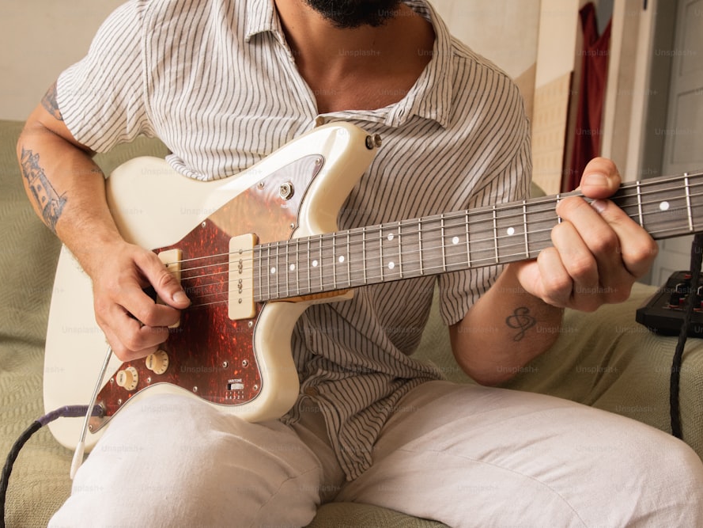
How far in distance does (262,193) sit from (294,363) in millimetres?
224

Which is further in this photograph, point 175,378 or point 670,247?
point 670,247

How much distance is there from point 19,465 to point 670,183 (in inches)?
33.5

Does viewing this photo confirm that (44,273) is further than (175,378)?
Yes

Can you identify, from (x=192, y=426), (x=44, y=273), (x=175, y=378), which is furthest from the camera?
(x=44, y=273)

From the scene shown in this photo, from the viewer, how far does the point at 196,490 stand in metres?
0.55

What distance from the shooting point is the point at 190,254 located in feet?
2.64

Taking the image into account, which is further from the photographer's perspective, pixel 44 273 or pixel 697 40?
pixel 697 40

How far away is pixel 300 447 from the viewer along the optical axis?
0.74 metres

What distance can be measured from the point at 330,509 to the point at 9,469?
0.40 meters

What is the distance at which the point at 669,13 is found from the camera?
253 cm

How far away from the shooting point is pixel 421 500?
2.31ft

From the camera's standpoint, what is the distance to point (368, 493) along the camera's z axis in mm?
750

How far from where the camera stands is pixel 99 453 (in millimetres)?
617

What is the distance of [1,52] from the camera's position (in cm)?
191

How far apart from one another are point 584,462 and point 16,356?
1081 millimetres

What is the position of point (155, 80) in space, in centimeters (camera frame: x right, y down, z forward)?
(-30, -28, 89)

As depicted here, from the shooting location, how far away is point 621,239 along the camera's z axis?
51 centimetres

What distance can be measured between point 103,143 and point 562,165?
6.00 ft

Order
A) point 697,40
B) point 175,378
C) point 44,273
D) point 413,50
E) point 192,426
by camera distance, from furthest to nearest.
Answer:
1. point 697,40
2. point 44,273
3. point 413,50
4. point 175,378
5. point 192,426

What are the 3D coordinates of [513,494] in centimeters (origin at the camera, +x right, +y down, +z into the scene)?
(19, 26, 66)

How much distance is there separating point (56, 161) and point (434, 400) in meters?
0.73

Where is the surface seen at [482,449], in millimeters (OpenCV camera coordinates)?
(161, 226, 706)
